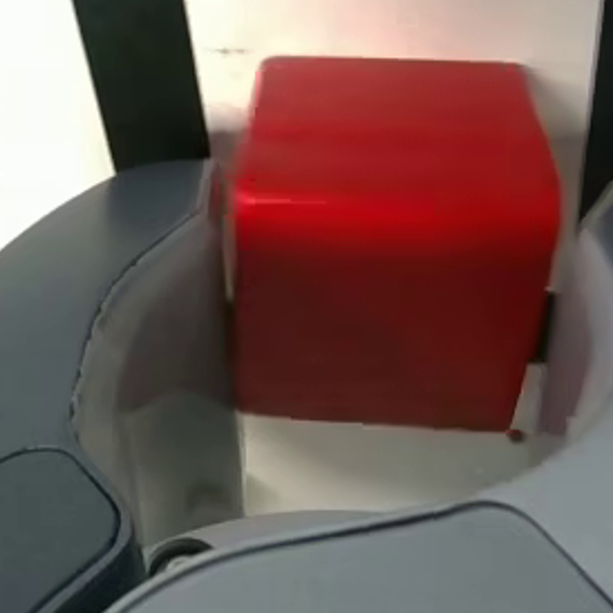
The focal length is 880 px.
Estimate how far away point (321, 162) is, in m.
0.114
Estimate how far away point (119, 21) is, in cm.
13.9
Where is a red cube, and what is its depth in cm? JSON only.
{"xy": [394, 182], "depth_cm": 11.0}
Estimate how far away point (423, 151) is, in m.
0.116
